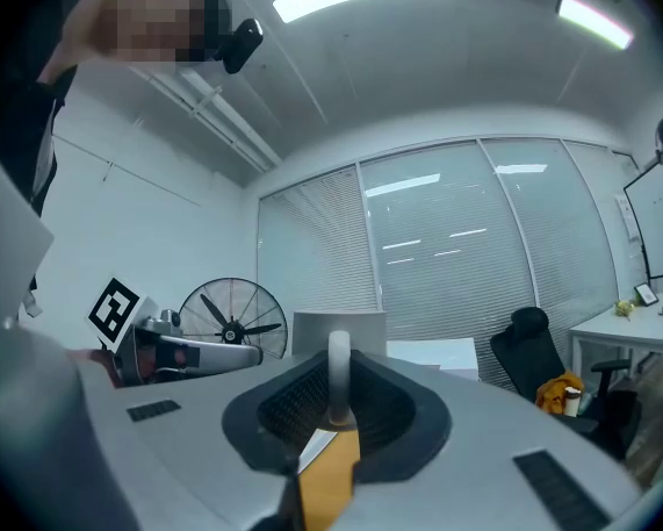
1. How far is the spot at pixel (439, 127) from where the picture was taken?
About 116 centimeters from the camera.
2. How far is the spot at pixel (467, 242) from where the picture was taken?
About 96 centimeters from the camera.
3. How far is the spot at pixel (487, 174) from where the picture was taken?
About 95 centimeters from the camera.
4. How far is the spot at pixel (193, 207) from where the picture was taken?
About 128 centimeters from the camera.
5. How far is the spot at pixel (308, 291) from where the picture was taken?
About 134 centimeters from the camera.
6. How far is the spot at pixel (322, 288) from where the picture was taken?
About 130 centimeters from the camera.
